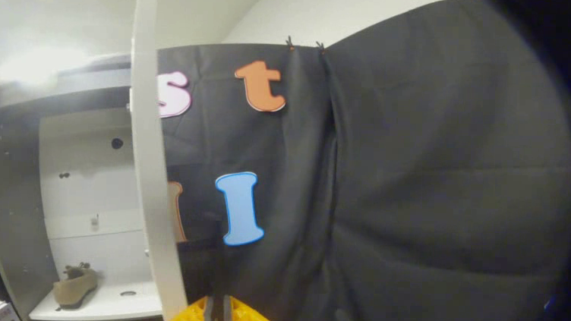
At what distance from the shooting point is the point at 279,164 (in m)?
0.858

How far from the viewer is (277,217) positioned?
82.8cm

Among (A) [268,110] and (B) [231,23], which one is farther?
(B) [231,23]

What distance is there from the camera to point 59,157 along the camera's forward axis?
19.21 inches

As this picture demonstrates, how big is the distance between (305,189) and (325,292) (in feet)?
1.614

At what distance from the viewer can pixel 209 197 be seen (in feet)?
2.482

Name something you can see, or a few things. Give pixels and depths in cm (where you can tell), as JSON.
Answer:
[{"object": "pale shelf", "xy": [109, 304], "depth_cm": 34.1}, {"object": "shoe cabinet door", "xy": [149, 145]}]

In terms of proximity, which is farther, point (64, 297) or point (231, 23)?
point (231, 23)

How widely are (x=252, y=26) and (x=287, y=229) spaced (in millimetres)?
1407

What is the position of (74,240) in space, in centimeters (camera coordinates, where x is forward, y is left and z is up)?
(46.7, 57.6, -23.8)

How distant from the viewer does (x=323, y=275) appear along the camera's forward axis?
877 mm

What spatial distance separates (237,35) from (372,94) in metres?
1.297

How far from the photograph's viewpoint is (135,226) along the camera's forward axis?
573mm

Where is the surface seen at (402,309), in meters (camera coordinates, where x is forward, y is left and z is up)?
(0.568, -0.399, -0.475)

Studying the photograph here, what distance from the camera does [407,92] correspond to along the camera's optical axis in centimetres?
64.3

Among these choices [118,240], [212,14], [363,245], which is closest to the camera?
[118,240]

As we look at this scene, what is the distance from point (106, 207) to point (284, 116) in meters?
0.677

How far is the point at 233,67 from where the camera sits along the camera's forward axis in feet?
2.789
